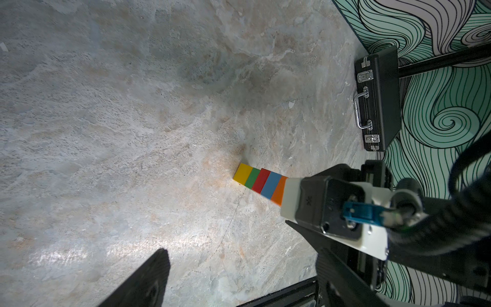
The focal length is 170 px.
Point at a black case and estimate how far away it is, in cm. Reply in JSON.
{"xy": [376, 68], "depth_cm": 52.0}
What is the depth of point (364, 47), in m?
0.612
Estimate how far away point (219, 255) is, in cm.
30.0
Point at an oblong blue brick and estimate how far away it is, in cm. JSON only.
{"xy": [273, 179], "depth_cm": 21.6}
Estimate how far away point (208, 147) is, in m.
0.279
